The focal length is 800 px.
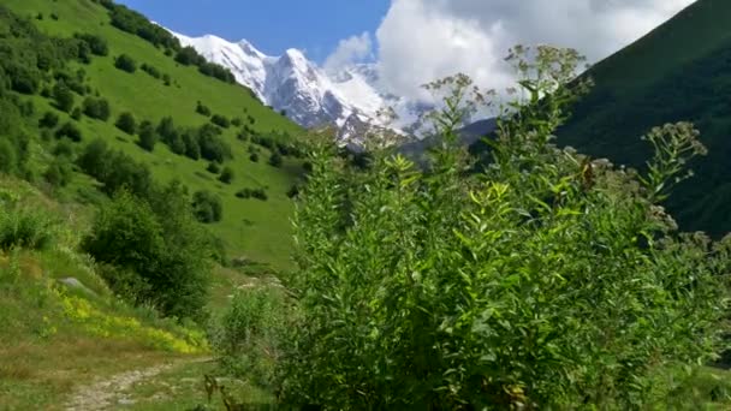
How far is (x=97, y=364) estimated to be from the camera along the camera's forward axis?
23438 millimetres

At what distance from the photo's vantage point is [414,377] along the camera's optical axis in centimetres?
599

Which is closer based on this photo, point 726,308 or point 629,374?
point 629,374

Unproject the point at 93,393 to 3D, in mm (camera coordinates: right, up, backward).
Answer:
(-6557, -4531, -19312)

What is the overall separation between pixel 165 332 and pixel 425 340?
28.7m

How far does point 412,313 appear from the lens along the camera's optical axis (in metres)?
6.00

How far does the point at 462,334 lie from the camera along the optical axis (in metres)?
5.66

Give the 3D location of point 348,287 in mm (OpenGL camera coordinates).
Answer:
(-141, -665, -6480)

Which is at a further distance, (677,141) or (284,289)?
(284,289)

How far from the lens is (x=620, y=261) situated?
632cm

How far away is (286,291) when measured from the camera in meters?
7.62

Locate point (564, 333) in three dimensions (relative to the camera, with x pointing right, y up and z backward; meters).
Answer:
(1.47, -0.94, -5.91)

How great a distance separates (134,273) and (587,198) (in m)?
34.1

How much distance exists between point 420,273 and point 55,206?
195 feet

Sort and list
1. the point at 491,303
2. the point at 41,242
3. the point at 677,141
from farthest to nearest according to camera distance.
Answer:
1. the point at 41,242
2. the point at 677,141
3. the point at 491,303

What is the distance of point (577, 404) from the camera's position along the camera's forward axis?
6.17 m

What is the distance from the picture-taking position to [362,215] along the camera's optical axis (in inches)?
282

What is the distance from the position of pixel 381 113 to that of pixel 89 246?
34.3 metres

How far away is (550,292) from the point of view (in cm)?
602

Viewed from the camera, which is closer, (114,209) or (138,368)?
(138,368)

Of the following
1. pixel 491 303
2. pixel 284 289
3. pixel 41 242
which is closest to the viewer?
pixel 491 303

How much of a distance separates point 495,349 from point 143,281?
116 ft

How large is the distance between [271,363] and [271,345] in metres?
0.80
